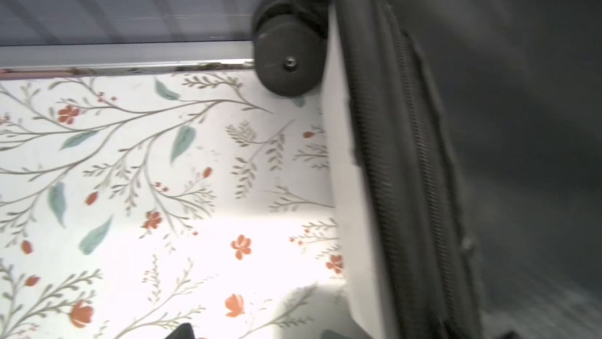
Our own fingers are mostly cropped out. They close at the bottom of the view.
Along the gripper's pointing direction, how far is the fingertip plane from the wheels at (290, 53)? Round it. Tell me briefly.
Roughly 14 cm.
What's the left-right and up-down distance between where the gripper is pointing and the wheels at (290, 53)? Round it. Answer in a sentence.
Move 2 cm left and 9 cm up to align with the wheels at (290, 53).
